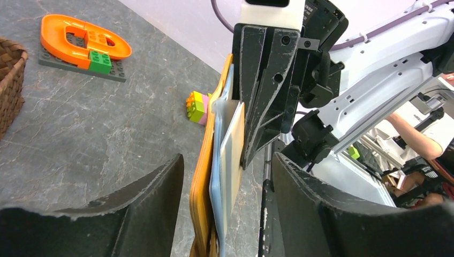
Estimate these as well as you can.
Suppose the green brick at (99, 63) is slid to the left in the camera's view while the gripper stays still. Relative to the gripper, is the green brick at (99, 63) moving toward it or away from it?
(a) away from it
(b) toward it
(a)
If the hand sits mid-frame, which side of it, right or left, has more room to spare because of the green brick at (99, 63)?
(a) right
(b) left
(a)
